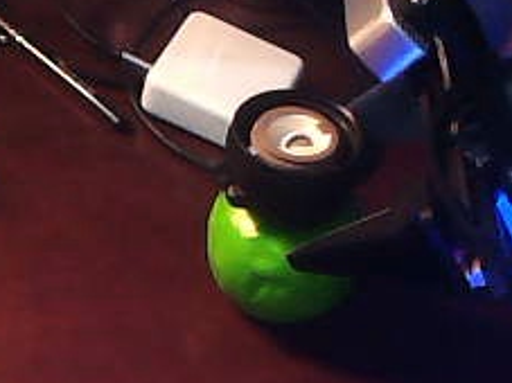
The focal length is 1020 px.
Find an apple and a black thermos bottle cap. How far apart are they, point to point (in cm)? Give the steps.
Apple: pixel (267, 266), depth ≈ 49.3 cm
Black thermos bottle cap: pixel (294, 147), depth ≈ 46.8 cm
Offset across the image ≈ 5.6 cm
Depth offset = 49.3 − 46.8 = 2.5 cm
Distance = √(offset across the image² + depth offset²) = √(5.6² + 2.5²) = 6.1 cm
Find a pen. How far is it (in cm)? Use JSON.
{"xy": [46, 57], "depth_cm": 61.6}
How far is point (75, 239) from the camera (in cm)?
54.4
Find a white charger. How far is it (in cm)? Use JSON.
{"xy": [222, 75], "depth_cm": 60.9}
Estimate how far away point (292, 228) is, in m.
0.485
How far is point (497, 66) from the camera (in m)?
0.450
